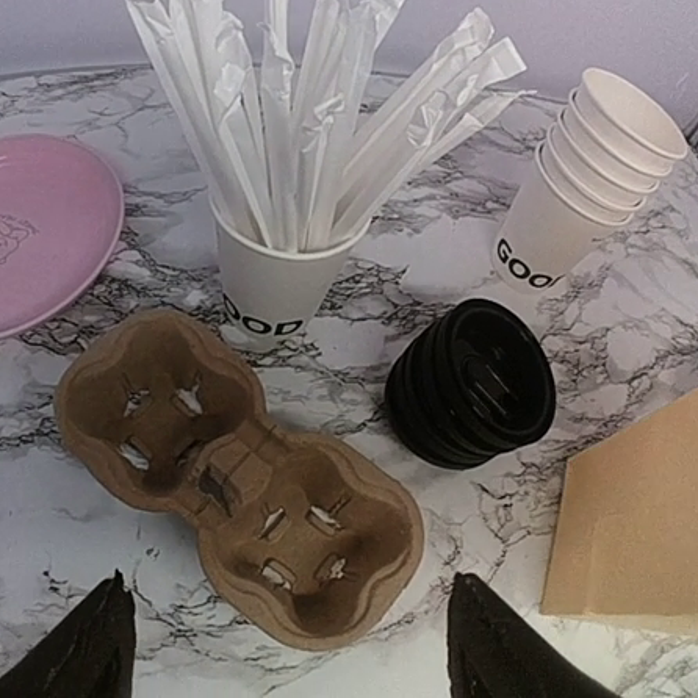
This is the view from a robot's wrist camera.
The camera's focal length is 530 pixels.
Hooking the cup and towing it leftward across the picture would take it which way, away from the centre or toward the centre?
toward the centre
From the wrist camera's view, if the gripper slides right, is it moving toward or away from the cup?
toward
